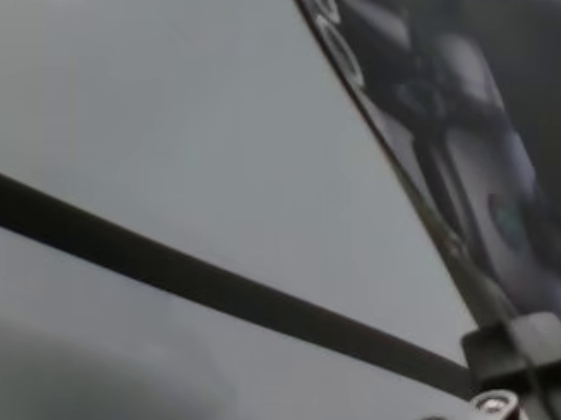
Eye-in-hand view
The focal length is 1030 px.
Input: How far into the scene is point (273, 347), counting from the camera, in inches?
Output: 14.7 inches
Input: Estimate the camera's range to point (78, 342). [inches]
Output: 11.7 inches
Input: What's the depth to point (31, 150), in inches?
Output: 11.9 inches
